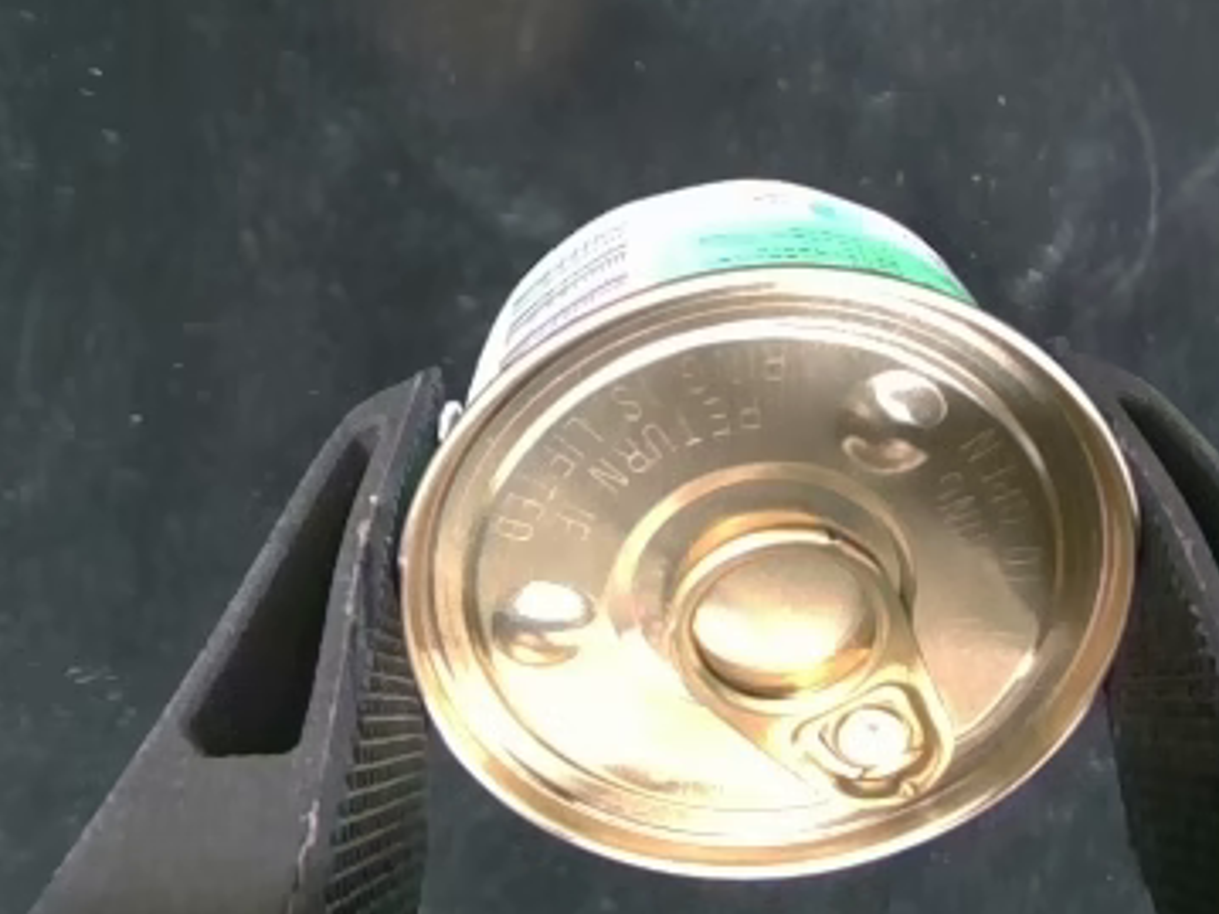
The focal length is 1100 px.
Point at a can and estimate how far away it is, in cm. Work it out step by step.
Location: (775, 518)
Edges: (468, 404), (1089, 703)
Size in pixels = sqrt((1089 - 468)^2 + (703 - 404)^2) = 689 px
Physical size: about 6.2 cm
Distance = focal length * physical size / size in pixels = 1100 * 6.2 / 689 = 9.9 cm
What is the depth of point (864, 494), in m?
0.093
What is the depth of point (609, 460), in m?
0.091
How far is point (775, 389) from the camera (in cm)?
9.0
